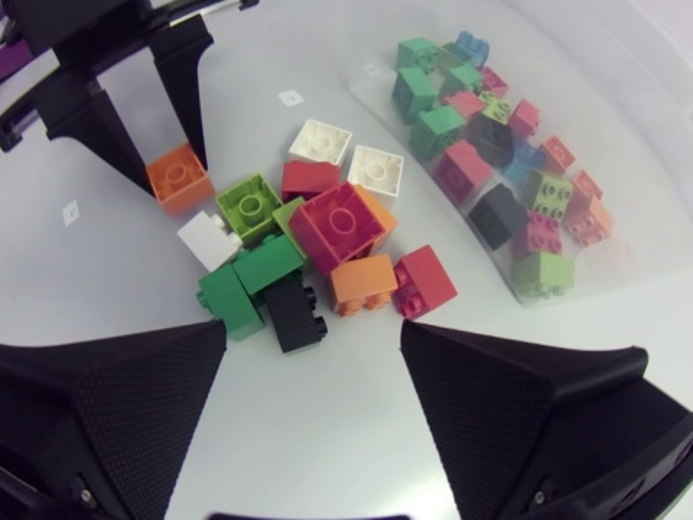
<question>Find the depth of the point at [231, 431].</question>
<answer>Around 6.1 in</answer>
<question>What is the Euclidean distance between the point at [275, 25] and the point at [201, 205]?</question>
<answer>Around 9.1 in</answer>
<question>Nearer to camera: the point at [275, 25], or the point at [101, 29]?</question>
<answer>The point at [101, 29]</answer>
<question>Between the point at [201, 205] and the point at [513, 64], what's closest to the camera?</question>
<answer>The point at [513, 64]</answer>
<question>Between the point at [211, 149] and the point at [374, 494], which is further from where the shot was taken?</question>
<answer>The point at [211, 149]</answer>
